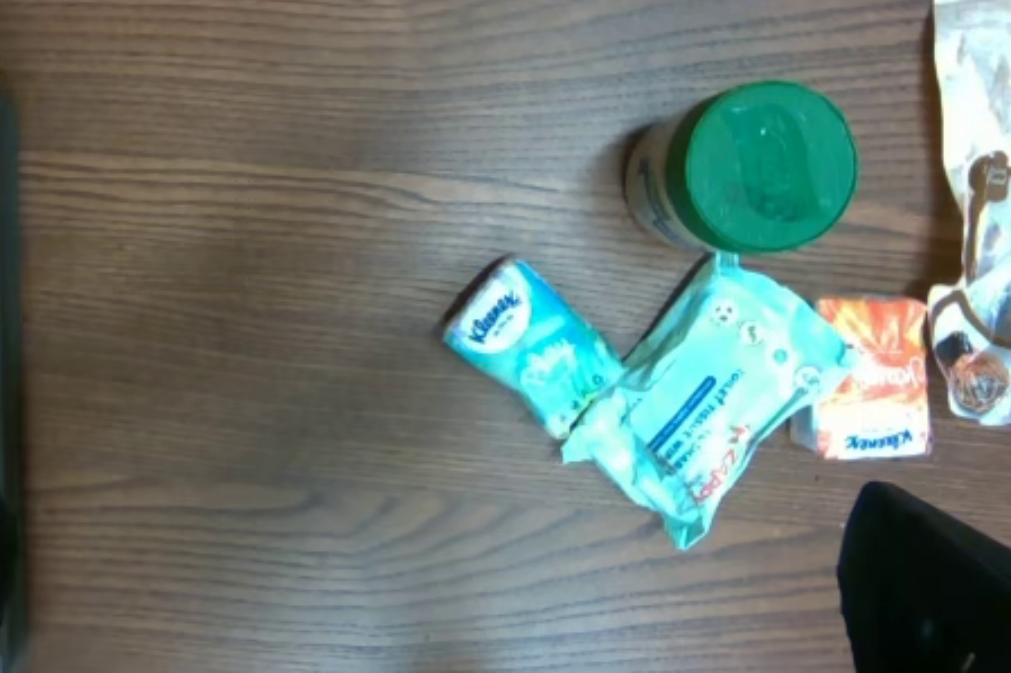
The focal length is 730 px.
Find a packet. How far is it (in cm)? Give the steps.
Position in the image: (739, 359)
Edges: (631, 496), (794, 295)
Size in the image = √((794 - 631)² + (496 - 295)²) = 259 px
Physical size ≈ 12.1 cm
Depth = focal length × physical size / size in the image = 730 × 12.1 / 259 = 34.1 cm
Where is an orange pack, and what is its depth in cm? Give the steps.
Position in the image: (868, 424)
Edges: (861, 300), (861, 458)
Size in the image = 458 - 300 = 158 px
Physical size ≈ 7.2 cm
Depth = focal length × physical size / size in the image = 730 × 7.2 / 158 = 33.3 cm
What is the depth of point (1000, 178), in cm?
33.5
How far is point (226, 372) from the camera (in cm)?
36.9
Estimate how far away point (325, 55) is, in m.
0.36
